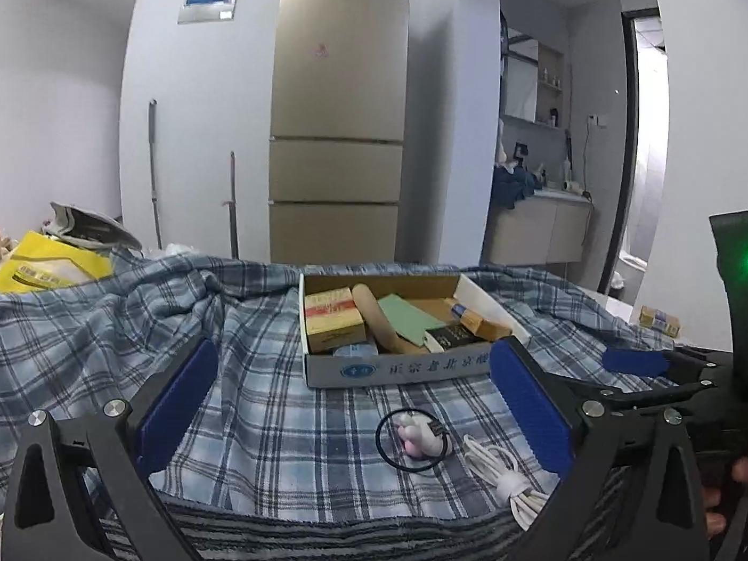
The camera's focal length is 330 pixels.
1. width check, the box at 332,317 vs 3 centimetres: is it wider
yes
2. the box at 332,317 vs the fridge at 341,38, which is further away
The fridge is further.
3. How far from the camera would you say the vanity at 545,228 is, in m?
Estimated at 1.582 metres.
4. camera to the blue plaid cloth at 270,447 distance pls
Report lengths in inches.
Somewhere near 8.2 inches.
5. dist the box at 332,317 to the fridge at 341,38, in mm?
The distance is about 1144 millimetres.
